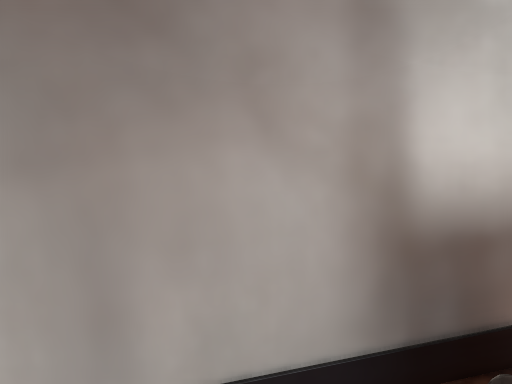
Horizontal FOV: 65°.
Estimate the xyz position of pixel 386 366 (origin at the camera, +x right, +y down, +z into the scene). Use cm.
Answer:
(21.2, 28.4, 65.4)

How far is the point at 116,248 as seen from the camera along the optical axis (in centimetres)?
55.0

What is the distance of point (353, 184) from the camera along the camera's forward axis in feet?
2.004

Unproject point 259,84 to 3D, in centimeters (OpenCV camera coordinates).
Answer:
(0.5, -15.0, 56.2)

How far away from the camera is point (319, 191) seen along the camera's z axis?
60.1cm

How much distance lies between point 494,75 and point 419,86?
133 millimetres

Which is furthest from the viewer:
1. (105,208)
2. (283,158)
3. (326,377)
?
(326,377)

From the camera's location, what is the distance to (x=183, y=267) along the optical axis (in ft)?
1.879

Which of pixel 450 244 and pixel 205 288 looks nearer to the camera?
pixel 205 288

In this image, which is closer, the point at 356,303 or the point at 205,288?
the point at 205,288

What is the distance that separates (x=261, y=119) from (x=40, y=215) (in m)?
0.322

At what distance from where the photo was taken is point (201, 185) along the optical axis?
563 mm

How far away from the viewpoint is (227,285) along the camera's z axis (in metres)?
0.590

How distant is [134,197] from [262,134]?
0.198m

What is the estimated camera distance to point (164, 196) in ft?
1.820

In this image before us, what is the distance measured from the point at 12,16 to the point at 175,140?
24.3 cm

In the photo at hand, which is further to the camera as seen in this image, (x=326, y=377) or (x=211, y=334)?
(x=326, y=377)

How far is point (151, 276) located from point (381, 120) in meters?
0.408

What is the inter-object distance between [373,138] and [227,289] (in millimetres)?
315

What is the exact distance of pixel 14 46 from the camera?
49.4 cm

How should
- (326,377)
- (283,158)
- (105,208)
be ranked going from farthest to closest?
(326,377) > (283,158) > (105,208)

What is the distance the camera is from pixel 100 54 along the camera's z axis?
51.5 centimetres

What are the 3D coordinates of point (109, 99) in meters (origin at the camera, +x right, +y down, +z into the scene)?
(-0.191, -0.121, 0.524)
